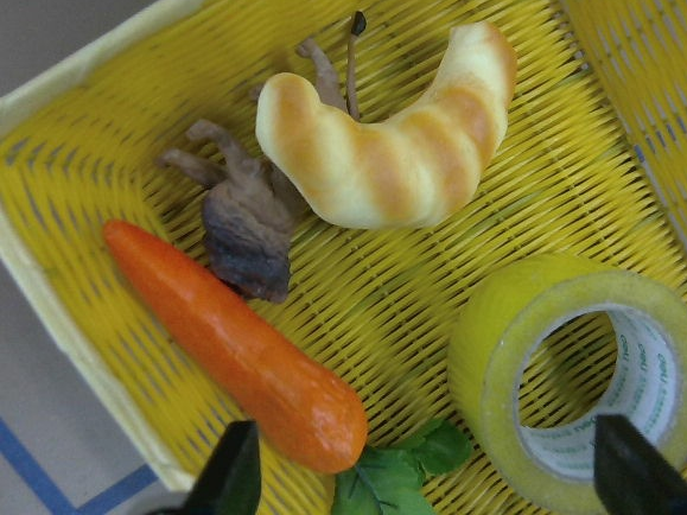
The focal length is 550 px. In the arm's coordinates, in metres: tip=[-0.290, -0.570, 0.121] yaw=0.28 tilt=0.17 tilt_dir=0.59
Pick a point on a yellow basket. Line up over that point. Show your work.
Yellow basket: pixel (72, 300)
Going straight down, the gripper lands at: (367, 330)
Offset right in the picture ≈ -0.114 m
Offset up in the picture ≈ 0.034 m
Picture right, in the arm's axes = (cos(yaw), sin(yaw)) = (cos(0.28), sin(0.28)) = (0.961, 0.276)
Picture up, in the arm's axes = (-sin(yaw), cos(yaw)) = (-0.276, 0.961)
Move = offset right * picture right + offset up * picture up = -0.114 * (0.961, 0.276) + 0.034 * (-0.276, 0.961) = (-0.119, 0.001) m
Goal = tip + move = (-0.290, -0.570) + (-0.119, 0.001) = (-0.409, -0.569) m
Distance to move = sqrt((-0.119)^2 + 0.001^2) = 0.119 m
Lined up before the move (within 0.02 m)? 0.119 >= 0.02, so no
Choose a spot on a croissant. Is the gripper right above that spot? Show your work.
Croissant: pixel (380, 147)
Going straight down, the gripper lands at: (367, 330)
Offset right in the picture ≈ 0.000 m
Offset up in the picture ≈ 0.087 m
Picture right, in the arm's axes = (cos(yaw), sin(yaw)) = (cos(0.28), sin(0.28)) = (0.961, 0.276)
Picture up, in the arm's axes = (-sin(yaw), cos(yaw)) = (-0.276, 0.961)
Move = offset right * picture right + offset up * picture up = 0.000 * (0.961, 0.276) + 0.087 * (-0.276, 0.961) = (-0.024, 0.084) m
Goal = tip + move = (-0.290, -0.570) + (-0.024, 0.084) = (-0.314, -0.486) m
Distance to move = sqrt((-0.024)^2 + 0.084^2) = 0.087 m
Lined up (within 0.02 m)? 0.087 >= 0.02, so no
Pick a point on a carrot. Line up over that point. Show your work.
Carrot: pixel (239, 350)
Going straight down, the gripper lands at: (367, 330)
Offset right in the picture ≈ -0.059 m
Offset up in the picture ≈ 0.004 m
Picture right, in the arm's axes = (cos(yaw), sin(yaw)) = (cos(0.28), sin(0.28)) = (0.961, 0.276)
Picture up, in the arm's axes = (-sin(yaw), cos(yaw)) = (-0.276, 0.961)
Move = offset right * picture right + offset up * picture up = -0.059 * (0.961, 0.276) + 0.004 * (-0.276, 0.961) = (-0.058, -0.012) m
Goal = tip + move = (-0.290, -0.570) + (-0.058, -0.012) = (-0.348, -0.582) m
Distance to move = sqrt((-0.058)^2 + (-0.012)^2) = 0.059 m
Lined up before the move (within 0.02 m)? 0.059 >= 0.02, so no
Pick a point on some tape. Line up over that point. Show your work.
Tape: pixel (581, 385)
Going straight down, the gripper lands at: (367, 330)
Offset right in the picture ≈ 0.121 m
Offset up in the picture ≈ -0.039 m
Picture right, in the arm's axes = (cos(yaw), sin(yaw)) = (cos(0.28), sin(0.28)) = (0.961, 0.276)
Picture up, in the arm's axes = (-sin(yaw), cos(yaw)) = (-0.276, 0.961)
Move = offset right * picture right + offset up * picture up = 0.121 * (0.961, 0.276) + (-0.039) * (-0.276, 0.961) = (0.127, -0.004) m
Goal = tip + move = (-0.290, -0.570) + (0.127, -0.004) = (-0.163, -0.574) m
Distance to move = sqrt(0.127^2 + (-0.004)^2) = 0.127 m
Lined up before the move (within 0.02 m)? 0.127 >= 0.02, so no
